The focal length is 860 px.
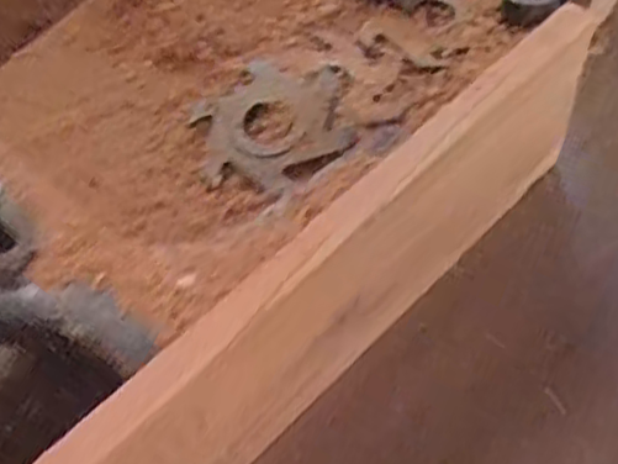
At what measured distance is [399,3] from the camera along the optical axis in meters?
0.642

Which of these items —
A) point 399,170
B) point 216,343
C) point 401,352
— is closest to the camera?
point 216,343

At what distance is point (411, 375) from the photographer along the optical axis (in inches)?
21.96

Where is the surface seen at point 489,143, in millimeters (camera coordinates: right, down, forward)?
(96, -47, 462)

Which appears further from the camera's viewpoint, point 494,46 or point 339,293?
point 494,46

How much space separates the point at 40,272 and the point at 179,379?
0.087m

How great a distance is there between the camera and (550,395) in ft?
1.754

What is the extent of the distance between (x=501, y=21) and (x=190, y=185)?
0.254 metres

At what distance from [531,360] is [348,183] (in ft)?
0.673

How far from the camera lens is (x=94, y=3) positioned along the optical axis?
26.43 inches

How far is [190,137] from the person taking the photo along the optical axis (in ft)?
1.928

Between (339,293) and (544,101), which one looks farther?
(544,101)

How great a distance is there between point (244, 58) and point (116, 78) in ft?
0.318

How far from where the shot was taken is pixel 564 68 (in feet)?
1.617

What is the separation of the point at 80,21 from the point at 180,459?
41.4 centimetres

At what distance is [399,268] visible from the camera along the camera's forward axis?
0.445 m

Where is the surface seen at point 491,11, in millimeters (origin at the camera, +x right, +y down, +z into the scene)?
(132, -160, 625)

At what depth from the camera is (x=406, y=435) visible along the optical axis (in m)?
0.548

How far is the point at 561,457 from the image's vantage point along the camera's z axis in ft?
1.729

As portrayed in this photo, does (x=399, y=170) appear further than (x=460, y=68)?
No

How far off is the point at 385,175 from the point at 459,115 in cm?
5.8

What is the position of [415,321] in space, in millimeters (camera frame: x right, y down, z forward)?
(70, 59, 566)

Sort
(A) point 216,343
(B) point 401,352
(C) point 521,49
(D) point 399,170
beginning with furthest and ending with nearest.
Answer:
(B) point 401,352 → (C) point 521,49 → (D) point 399,170 → (A) point 216,343
